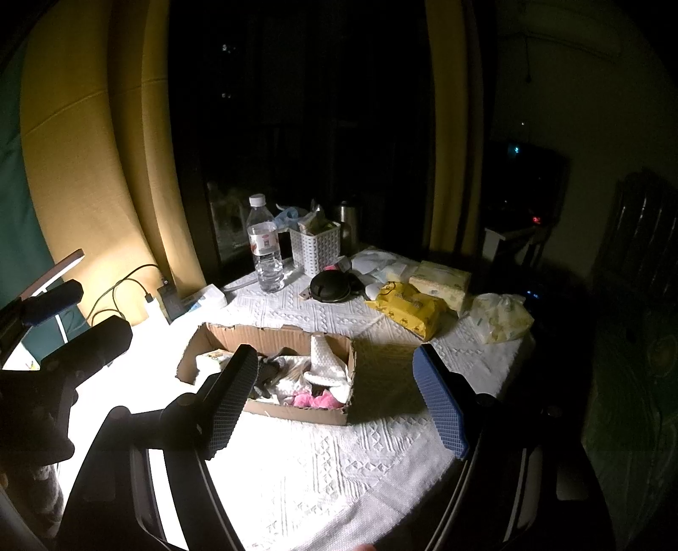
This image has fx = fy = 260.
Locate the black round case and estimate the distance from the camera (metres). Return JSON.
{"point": [331, 286], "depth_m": 0.548}
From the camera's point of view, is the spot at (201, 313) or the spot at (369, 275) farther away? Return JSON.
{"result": "spot at (369, 275)"}
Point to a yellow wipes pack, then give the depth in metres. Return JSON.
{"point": [409, 305], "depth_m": 0.474}
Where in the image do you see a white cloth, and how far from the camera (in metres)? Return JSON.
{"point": [324, 360], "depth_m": 0.381}
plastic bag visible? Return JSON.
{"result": true}
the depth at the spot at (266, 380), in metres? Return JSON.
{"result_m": 0.347}
